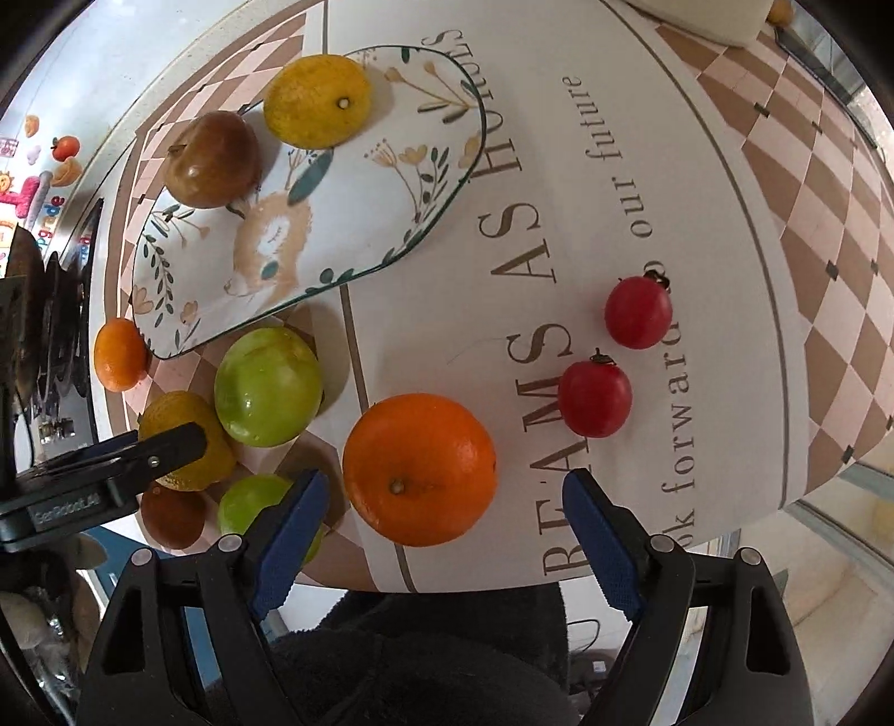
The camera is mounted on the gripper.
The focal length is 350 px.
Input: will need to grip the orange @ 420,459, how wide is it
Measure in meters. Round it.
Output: Somewhere near 0.06 meters.
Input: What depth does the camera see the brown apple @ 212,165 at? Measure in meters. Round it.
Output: 0.13 meters.
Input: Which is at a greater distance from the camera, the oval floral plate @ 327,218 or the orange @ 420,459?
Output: The oval floral plate is further away.
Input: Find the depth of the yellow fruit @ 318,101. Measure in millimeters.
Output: About 114 millimeters from the camera.
